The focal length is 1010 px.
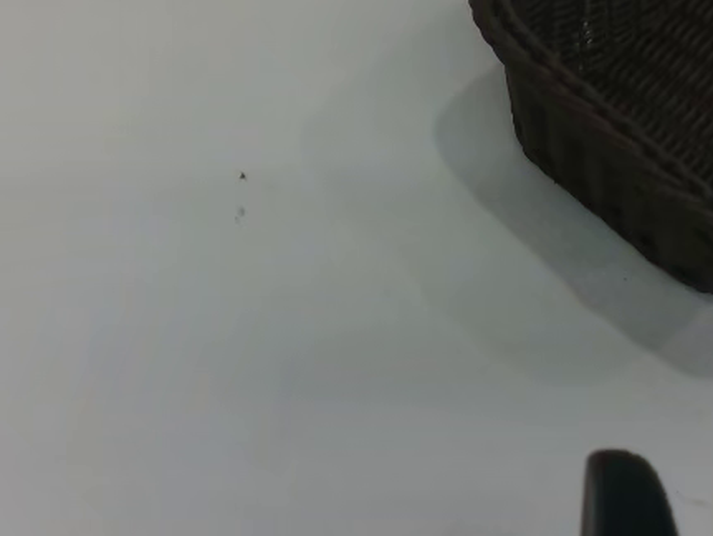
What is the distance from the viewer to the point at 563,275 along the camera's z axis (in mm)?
475

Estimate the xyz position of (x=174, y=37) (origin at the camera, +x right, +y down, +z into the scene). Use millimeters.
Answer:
(-97, -124, 561)

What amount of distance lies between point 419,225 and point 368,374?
0.083 meters

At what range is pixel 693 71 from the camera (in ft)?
1.665

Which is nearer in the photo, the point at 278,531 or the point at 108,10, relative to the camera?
the point at 278,531

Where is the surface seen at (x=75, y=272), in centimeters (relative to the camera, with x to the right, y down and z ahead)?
(-13.1, 0.2, 48.8)

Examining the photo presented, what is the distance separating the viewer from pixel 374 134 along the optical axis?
1.714 feet

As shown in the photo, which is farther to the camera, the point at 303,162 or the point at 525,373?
the point at 303,162

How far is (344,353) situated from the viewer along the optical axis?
459mm

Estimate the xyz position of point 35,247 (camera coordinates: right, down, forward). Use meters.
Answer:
(-0.151, -0.010, 0.496)

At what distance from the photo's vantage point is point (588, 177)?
0.460 metres

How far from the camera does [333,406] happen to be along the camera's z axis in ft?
1.463

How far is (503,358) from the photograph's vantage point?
45.4 cm

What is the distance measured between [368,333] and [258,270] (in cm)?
6.2

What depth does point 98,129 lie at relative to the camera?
53.2 cm

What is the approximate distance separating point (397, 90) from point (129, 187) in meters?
0.146

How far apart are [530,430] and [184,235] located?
190 millimetres

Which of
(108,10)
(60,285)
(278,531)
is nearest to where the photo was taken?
(278,531)

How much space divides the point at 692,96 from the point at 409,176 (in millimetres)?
147

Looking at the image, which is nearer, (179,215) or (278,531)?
(278,531)

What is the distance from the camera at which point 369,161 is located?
0.514 metres

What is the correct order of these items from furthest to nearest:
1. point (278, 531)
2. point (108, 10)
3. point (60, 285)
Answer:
1. point (108, 10)
2. point (60, 285)
3. point (278, 531)

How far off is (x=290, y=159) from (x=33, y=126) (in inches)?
5.19
